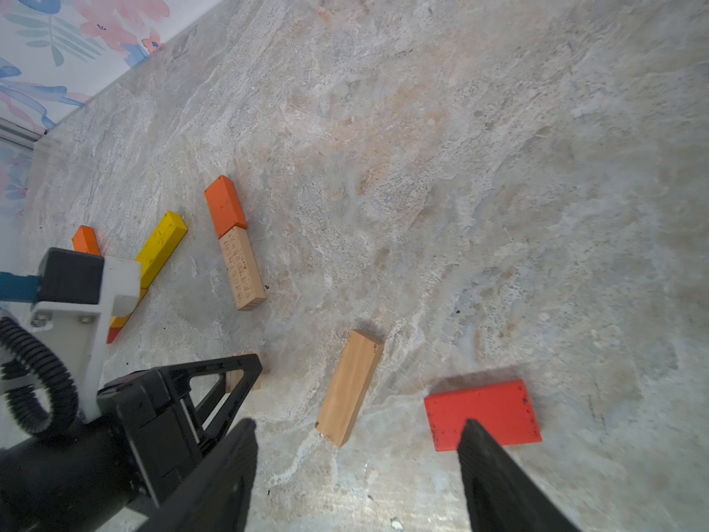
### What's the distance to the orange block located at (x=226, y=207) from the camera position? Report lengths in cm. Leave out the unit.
30.7

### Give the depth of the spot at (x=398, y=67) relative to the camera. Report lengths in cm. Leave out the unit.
25.9

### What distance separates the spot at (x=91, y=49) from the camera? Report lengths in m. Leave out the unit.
0.483

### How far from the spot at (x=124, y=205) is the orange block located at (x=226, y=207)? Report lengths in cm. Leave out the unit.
22.6

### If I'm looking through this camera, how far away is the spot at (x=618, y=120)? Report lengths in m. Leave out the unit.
0.181

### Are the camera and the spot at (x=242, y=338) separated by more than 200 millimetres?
Yes.

